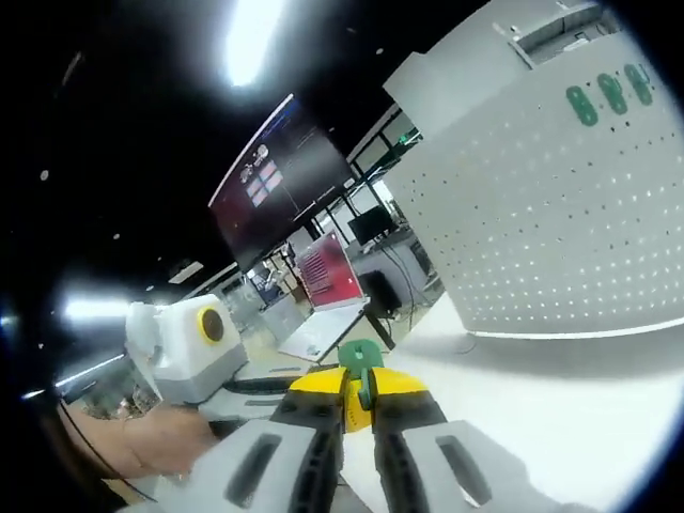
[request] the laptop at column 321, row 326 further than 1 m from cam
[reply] no
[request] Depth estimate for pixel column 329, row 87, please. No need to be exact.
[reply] 2.1 m
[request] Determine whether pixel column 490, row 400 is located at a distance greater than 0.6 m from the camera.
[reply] no
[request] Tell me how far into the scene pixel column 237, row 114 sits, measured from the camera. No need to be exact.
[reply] 1.8 m
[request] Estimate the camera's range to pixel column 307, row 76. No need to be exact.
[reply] 1.8 m
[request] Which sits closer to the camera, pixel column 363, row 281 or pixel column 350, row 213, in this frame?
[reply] pixel column 363, row 281
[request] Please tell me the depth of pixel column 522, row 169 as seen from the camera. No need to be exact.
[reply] 0.2 m
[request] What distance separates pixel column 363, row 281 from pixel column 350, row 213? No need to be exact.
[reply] 3.3 m
